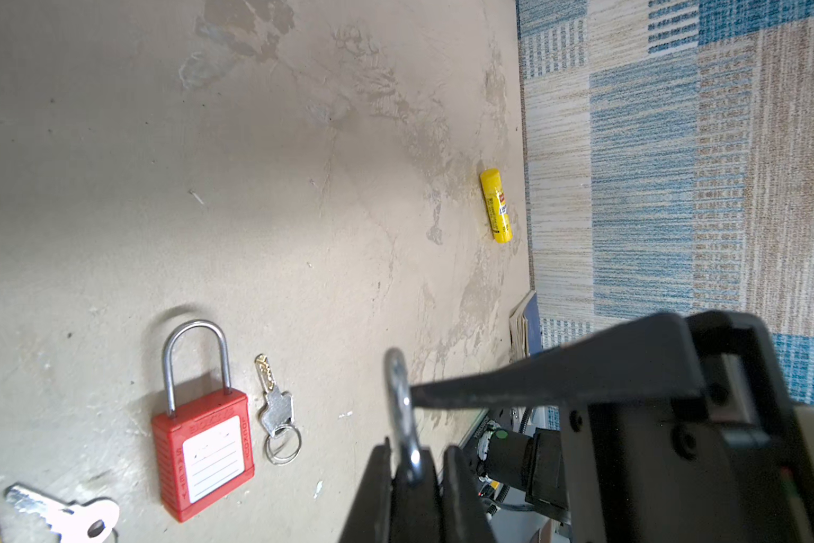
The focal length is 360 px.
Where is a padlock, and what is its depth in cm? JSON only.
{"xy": [203, 432], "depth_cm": 17.5}
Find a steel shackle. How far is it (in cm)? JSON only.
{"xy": [192, 323], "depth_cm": 17.8}
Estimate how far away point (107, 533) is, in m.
0.161
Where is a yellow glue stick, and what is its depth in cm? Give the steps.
Position in the image: (489, 178)
Edge pixels: (488, 170), (504, 242)
Size in the image = sqrt((504 - 488)^2 + (242 - 170)^2) = 74 px
Physical size ≈ 9.9 cm
Depth = focal length * physical size / size in the image = 360 * 9.9 / 74 = 48.2 cm
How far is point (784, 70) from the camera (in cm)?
46.9
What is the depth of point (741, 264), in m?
0.536
